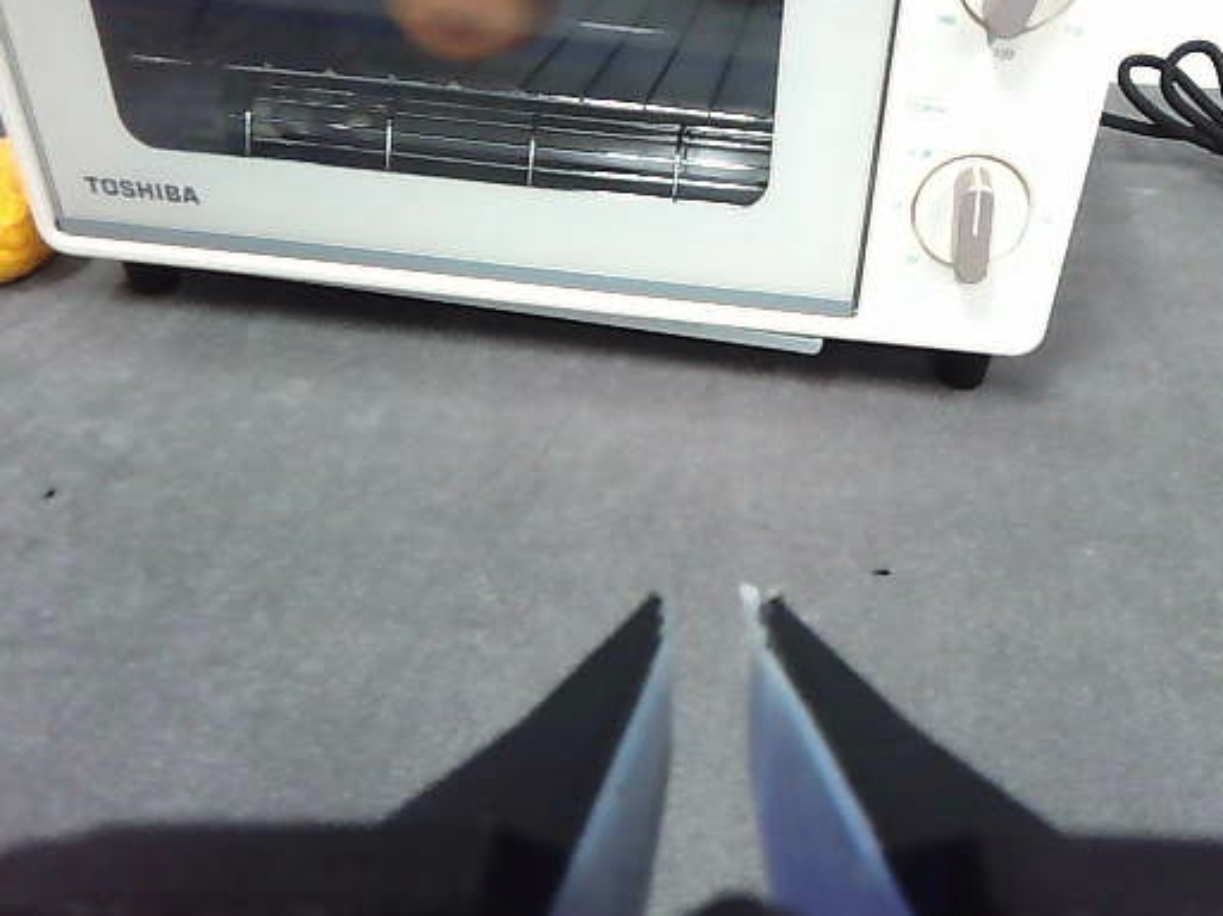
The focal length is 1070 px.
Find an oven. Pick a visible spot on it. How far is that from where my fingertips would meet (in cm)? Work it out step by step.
Where the fingertips would meet: pixel (723, 618), depth ≈ 13.4 cm
Oven: pixel (730, 91), depth ≈ 33.8 cm
Ahead = object depth - fingertip depth = 33.8 - 13.4 = 20.4 cm
Right of the fingertips ≈ 0.2 cm
Down from the fingertips ≈ -12.6 cm
Total distance = √(ahead² + right² + down²) = √(20.4² + 0.2² + (-12.6)²) = 24.0 cm
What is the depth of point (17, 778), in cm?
24.0
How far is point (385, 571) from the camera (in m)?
0.303
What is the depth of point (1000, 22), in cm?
30.7
